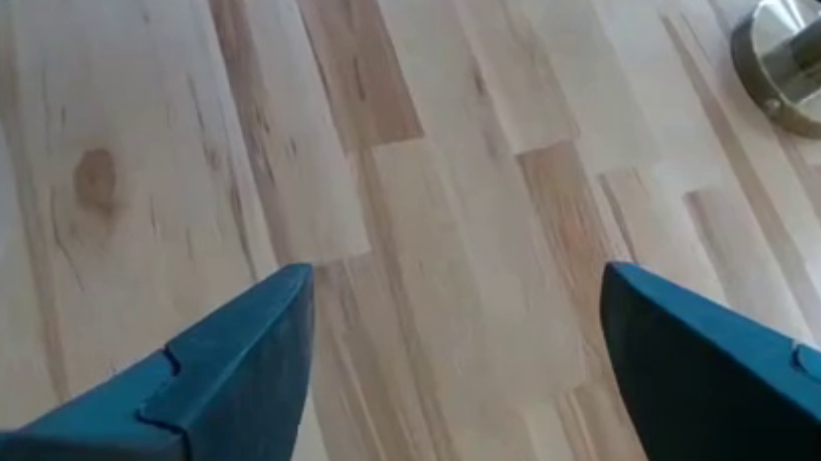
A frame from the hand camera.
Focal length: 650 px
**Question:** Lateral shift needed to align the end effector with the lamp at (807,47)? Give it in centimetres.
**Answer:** right 23.3 cm

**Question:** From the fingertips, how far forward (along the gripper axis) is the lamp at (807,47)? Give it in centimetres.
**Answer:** 30.2 cm

